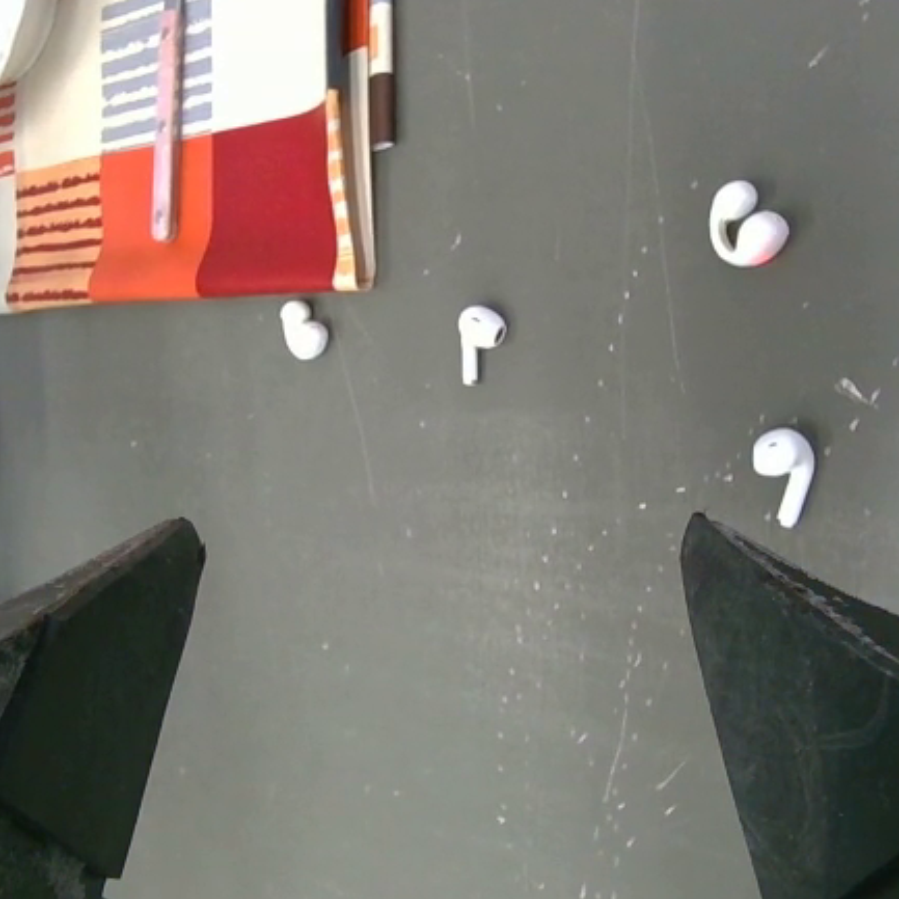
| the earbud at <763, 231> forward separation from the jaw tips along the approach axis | 13.1 cm |
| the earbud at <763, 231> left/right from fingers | right: 10.0 cm |
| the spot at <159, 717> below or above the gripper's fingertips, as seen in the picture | below |
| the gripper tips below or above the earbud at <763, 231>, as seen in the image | below |
